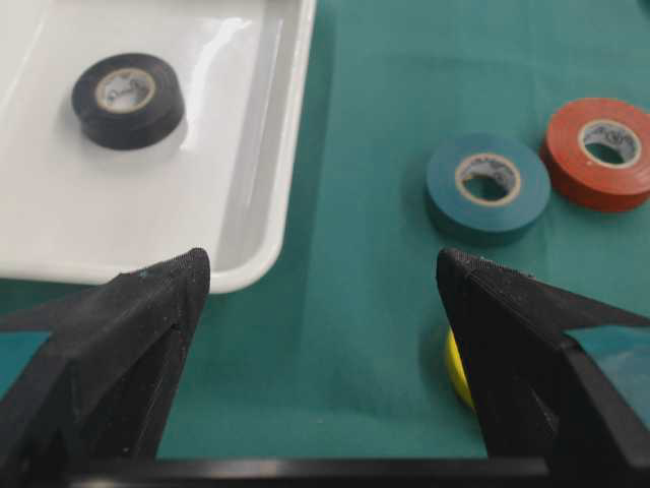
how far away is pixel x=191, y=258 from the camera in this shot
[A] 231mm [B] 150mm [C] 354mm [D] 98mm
B
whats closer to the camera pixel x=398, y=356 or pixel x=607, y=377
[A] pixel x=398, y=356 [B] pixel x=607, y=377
B
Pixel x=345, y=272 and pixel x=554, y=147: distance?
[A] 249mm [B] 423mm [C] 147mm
C
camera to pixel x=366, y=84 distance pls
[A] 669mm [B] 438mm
B
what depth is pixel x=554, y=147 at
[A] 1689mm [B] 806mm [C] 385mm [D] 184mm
C
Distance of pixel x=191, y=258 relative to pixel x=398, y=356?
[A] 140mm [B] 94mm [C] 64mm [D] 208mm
D
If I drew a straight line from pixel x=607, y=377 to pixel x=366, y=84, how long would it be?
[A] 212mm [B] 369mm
B
